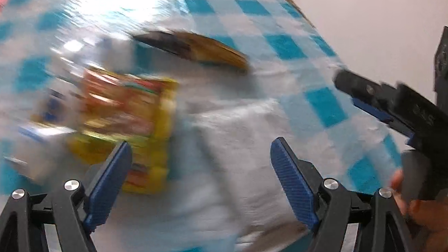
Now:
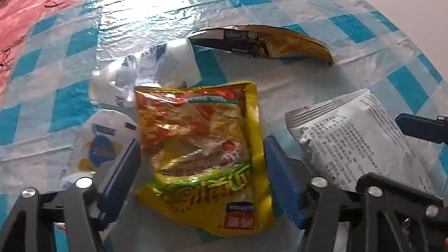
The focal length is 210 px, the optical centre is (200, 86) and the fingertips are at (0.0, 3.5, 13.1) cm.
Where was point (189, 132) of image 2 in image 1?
[115, 106]
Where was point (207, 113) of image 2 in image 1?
[132, 95]
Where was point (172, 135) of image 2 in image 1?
[102, 105]
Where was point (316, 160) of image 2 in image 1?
[206, 142]
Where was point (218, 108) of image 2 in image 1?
[140, 94]
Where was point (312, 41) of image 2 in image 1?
[233, 52]
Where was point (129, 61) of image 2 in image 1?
[81, 45]
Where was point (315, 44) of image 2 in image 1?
[235, 55]
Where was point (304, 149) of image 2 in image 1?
[199, 133]
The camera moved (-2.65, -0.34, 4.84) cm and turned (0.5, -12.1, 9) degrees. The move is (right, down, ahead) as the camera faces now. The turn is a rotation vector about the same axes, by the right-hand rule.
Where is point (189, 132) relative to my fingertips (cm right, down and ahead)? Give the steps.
Match in image 1: (115, 106)
Lens distortion: too large to triangulate
Estimated depth ≈ 11.4 cm
Right of the camera = (x − centre x) × depth / focal length = (189 − 200) × 11.4 / 210 = -0.6 cm
Down from the camera = (y − centre y) × depth / focal length = (132 − 86) × 11.4 / 210 = 2.5 cm
Offset = (right, down, depth) − fingertips = (-0.6, 2.5, 11.4) − (0.0, 3.5, 13.1) = (-0.6, -1.0, -1.7) cm
Between the fingers? maybe
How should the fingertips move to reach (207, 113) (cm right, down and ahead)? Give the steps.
Match in image 1: (132, 95)
Lens distortion: too large to triangulate
Estimated depth ≈ 12.2 cm
Right of the camera = (x − centre x) × depth / focal length = (207 − 200) × 12.2 / 210 = 0.4 cm
Down from the camera = (y − centre y) × depth / focal length = (113 − 86) × 12.2 / 210 = 1.6 cm
Offset = (right, down, depth) − fingertips = (0.4, 1.6, 12.2) − (0.0, 3.5, 13.1) = (0.4, -1.9, -0.9) cm
Between the fingers? no
